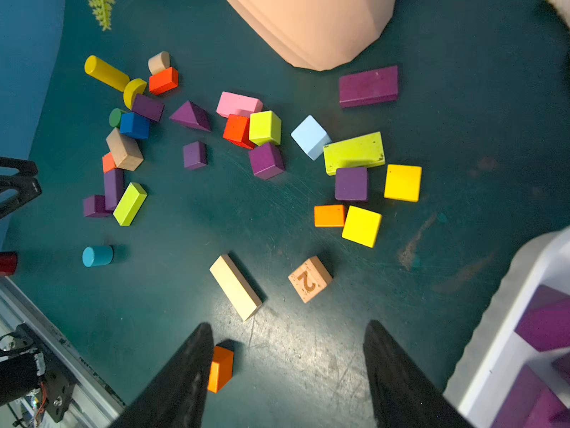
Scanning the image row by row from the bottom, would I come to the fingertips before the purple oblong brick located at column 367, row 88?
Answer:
Yes.
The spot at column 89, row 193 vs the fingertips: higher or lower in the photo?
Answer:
The spot at column 89, row 193 is higher in the photo.
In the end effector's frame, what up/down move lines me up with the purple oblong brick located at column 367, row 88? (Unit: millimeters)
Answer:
Shift 75 millimeters up.
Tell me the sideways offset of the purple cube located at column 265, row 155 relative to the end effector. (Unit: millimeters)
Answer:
Approximately 23 millimeters left.
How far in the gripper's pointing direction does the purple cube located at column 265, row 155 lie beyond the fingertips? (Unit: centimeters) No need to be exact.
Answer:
21 centimeters along the approach axis.
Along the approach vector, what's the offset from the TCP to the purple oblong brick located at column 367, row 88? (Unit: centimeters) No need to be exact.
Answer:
Looks like 21 centimeters.
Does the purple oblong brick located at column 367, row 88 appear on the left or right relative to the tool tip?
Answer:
Right, no doubt.
